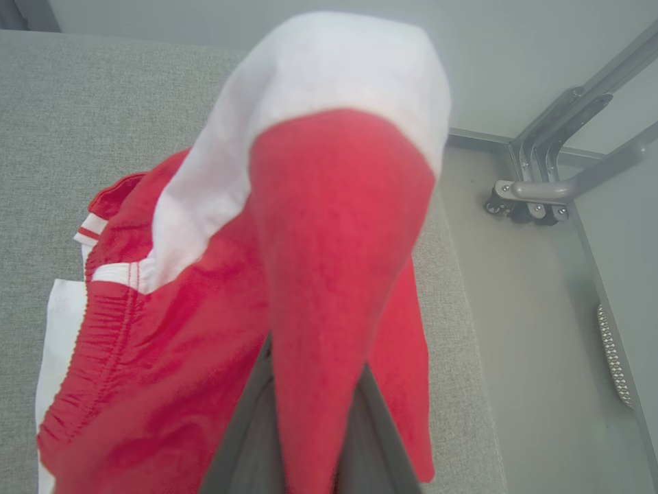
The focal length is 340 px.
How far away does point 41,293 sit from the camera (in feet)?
0.62

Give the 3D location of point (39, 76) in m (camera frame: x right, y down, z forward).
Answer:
(-0.244, -0.145, 0.273)

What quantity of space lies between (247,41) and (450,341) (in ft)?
1.71

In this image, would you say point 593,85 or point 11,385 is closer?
point 11,385

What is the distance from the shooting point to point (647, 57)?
0.55 metres

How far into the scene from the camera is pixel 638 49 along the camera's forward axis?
54.4 cm

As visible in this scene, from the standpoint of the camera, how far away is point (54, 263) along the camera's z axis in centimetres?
20.0

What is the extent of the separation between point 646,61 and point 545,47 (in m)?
0.17

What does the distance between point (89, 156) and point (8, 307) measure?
122 mm

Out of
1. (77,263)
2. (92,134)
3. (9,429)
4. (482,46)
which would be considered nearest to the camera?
(9,429)

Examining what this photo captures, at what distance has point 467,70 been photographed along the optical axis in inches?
22.85

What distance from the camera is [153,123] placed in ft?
0.91

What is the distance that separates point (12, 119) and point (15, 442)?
237 mm

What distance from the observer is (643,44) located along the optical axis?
0.54m

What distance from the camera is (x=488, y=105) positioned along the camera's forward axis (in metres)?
0.64

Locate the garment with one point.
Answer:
[334,261]

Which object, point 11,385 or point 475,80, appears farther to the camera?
point 475,80

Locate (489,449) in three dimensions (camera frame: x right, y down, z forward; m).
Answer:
(0.116, 0.145, 0.237)
